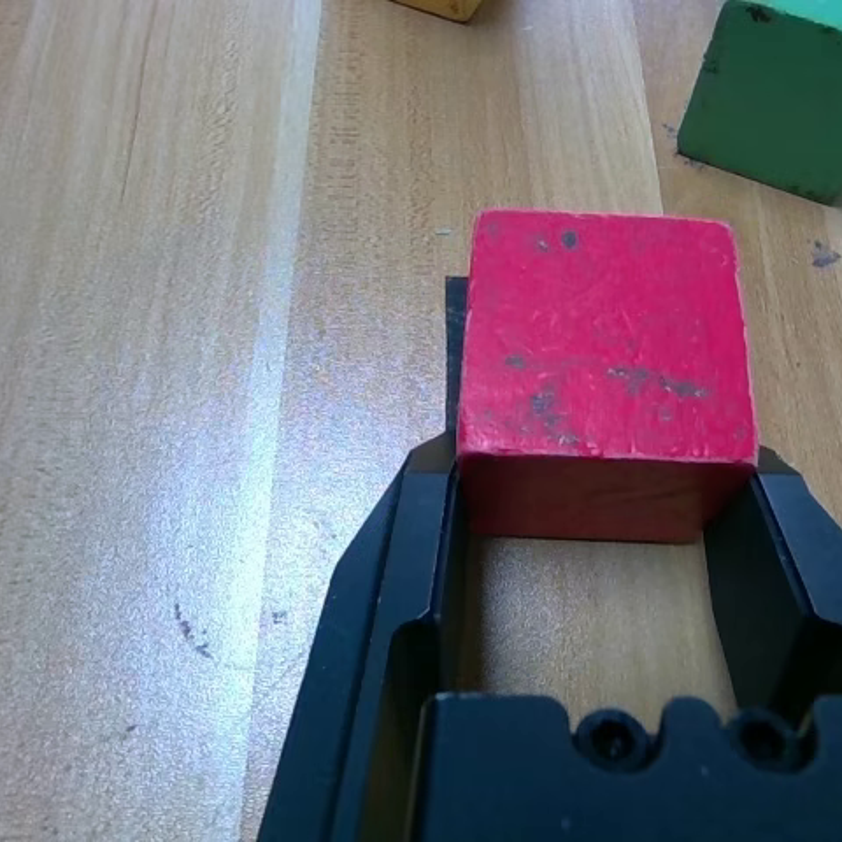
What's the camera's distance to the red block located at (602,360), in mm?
97
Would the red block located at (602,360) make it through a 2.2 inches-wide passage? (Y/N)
Y
